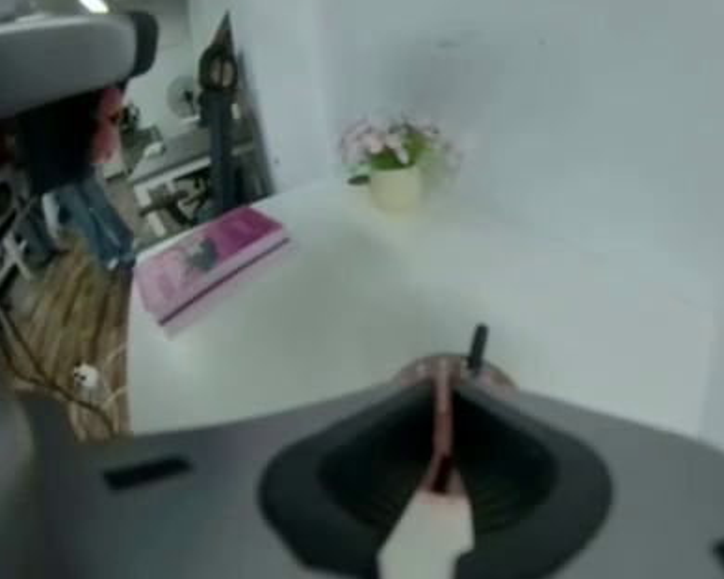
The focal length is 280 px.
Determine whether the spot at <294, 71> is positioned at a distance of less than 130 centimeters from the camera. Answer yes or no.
Yes.

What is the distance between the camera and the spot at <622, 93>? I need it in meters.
0.175 meters.

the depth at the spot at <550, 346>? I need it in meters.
0.246 meters.

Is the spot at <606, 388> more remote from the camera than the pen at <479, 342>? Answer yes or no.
Yes.

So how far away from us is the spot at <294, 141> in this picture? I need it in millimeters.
845 millimeters.

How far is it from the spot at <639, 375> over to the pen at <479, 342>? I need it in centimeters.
20.2 centimeters.

